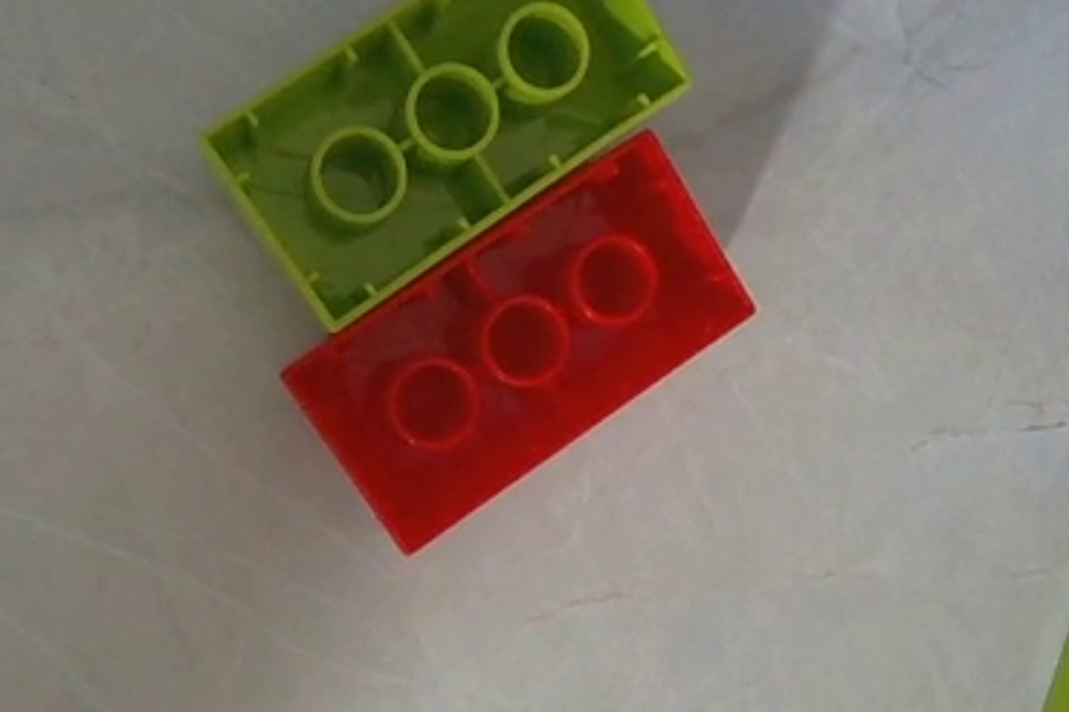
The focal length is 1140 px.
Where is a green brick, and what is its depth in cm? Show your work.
Pixel: (505, 76)
Endpoints: (389, 19), (511, 206)
Span in the image = √((511 − 389)² + (206 − 19)²) = 223 px
Real span ≈ 3.0 cm
Depth = focal length × real span / span in the image = 1140 × 3.0 / 223 = 15.3 cm
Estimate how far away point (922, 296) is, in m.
0.201
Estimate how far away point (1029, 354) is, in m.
0.207
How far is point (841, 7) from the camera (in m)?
0.192
